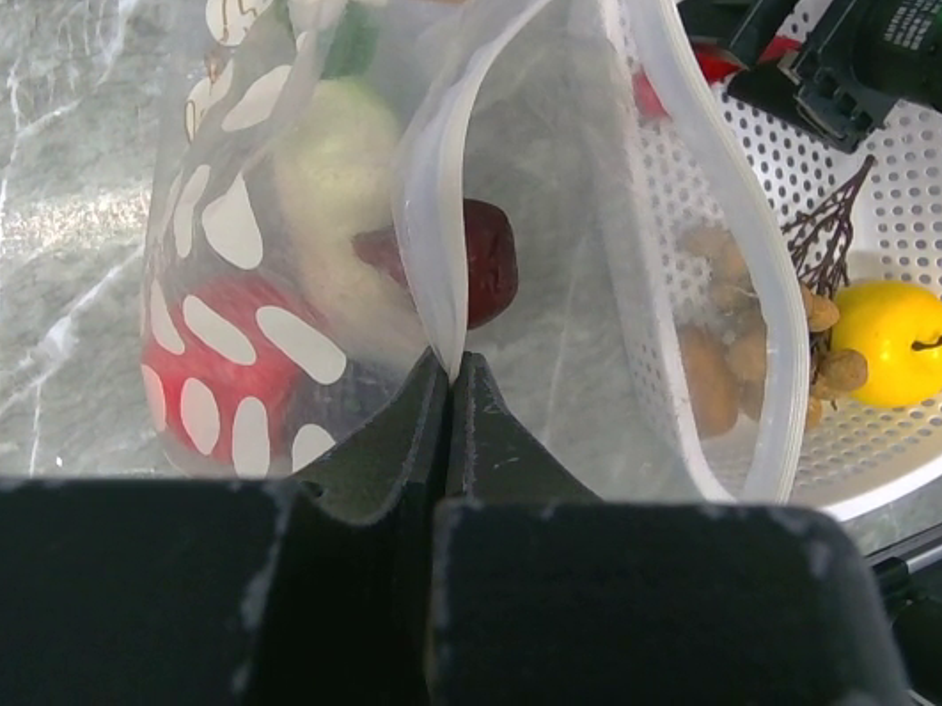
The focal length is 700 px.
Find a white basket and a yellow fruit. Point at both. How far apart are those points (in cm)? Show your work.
White basket: at (928, 219), depth ≈ 43.5 cm
Yellow fruit: at (893, 323), depth ≈ 40.4 cm
Offset in the image plane ≈ 7.6 cm
Depth offset = 43.5 - 40.4 = 3.1 cm
Straight-line distance = √(offset in the image plane² + depth offset²) = √(7.6² + 3.1²) = 8.2 cm
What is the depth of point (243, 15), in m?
0.340
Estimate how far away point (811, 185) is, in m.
0.458
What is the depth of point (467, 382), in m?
0.121
